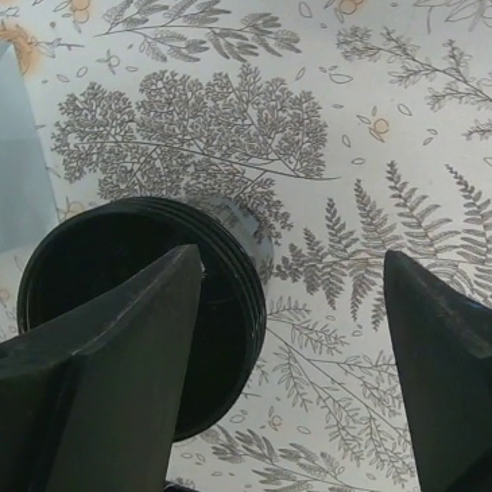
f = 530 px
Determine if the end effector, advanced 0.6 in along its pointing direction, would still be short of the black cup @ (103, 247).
Yes

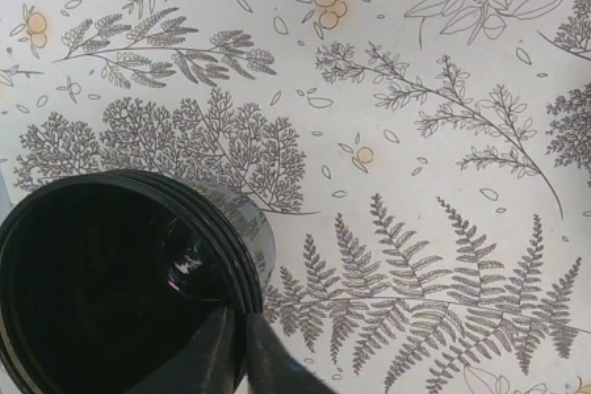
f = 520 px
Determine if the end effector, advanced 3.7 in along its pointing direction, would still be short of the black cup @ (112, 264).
No

